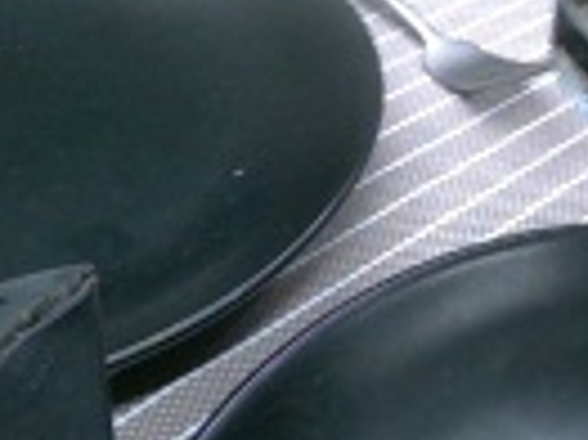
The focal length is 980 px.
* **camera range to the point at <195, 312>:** 21 centimeters
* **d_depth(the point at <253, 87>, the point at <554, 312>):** 9 centimeters
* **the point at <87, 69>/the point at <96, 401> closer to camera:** the point at <96, 401>
